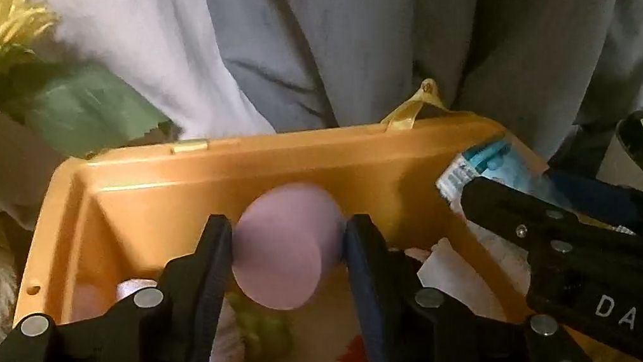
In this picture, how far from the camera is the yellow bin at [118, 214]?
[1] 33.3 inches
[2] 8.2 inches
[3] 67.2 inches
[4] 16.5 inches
2

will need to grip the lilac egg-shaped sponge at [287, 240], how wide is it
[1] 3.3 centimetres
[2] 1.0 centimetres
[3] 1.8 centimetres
1

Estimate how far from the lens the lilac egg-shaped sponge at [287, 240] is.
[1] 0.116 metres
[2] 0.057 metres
1

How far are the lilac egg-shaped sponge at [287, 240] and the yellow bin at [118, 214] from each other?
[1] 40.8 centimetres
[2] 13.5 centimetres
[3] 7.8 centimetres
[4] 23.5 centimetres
2

